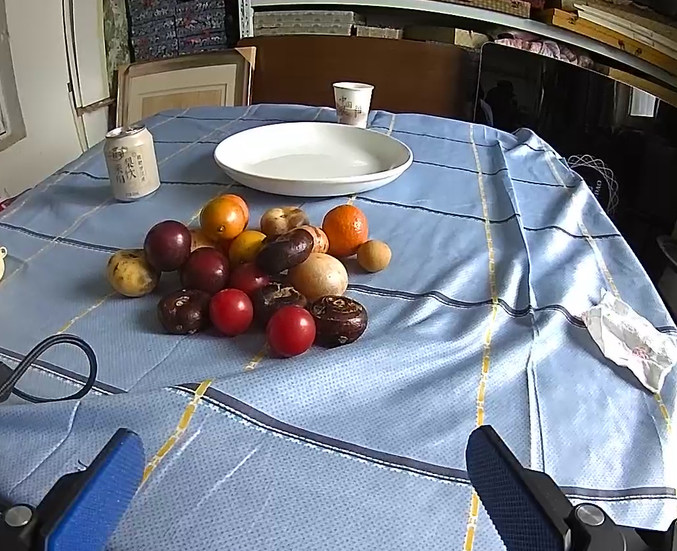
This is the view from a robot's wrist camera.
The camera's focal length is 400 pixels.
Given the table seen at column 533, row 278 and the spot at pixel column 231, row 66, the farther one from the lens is the spot at pixel column 231, row 66.
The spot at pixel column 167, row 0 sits 138.4 centimeters from the camera.
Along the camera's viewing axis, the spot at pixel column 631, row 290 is 33.4 centimeters out.
